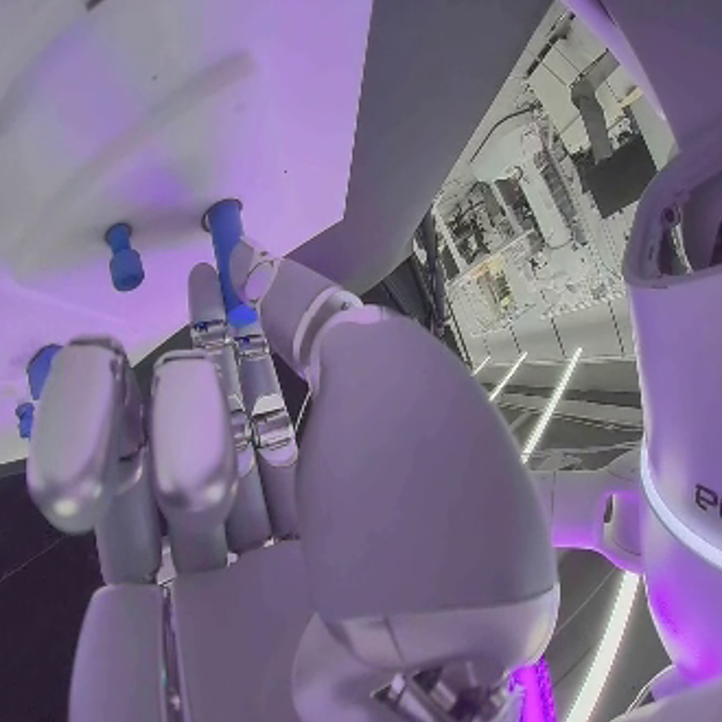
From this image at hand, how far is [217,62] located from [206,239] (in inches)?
3.48

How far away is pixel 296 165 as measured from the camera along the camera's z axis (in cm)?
14.5

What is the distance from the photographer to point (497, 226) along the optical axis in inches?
124.37

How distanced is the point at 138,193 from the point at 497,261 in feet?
11.75

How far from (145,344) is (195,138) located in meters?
0.17

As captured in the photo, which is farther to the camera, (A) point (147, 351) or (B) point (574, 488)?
(B) point (574, 488)

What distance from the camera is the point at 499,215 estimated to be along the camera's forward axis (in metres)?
3.08

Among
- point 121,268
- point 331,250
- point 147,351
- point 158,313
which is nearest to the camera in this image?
point 121,268

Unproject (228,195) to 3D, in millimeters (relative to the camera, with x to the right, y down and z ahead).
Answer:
(-64, -66, 127)

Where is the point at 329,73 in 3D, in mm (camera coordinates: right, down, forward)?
(-11, -98, 103)

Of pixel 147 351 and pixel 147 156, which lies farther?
pixel 147 351

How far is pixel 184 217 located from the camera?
11.6 centimetres

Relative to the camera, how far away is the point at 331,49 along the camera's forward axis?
0.303 feet

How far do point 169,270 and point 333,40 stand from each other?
12.6cm

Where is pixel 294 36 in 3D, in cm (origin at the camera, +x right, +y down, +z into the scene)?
(-2.0, -9.1, 7.8)

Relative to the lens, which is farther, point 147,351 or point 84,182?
point 147,351

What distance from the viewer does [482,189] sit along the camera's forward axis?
3061mm

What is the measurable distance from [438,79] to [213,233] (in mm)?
152

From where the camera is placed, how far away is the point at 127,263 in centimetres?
8.6

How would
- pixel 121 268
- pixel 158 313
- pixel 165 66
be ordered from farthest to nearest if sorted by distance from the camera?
pixel 158 313 → pixel 121 268 → pixel 165 66

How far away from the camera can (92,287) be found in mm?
103

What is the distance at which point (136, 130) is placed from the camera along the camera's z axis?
0.07 m

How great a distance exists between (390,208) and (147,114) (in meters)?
0.27
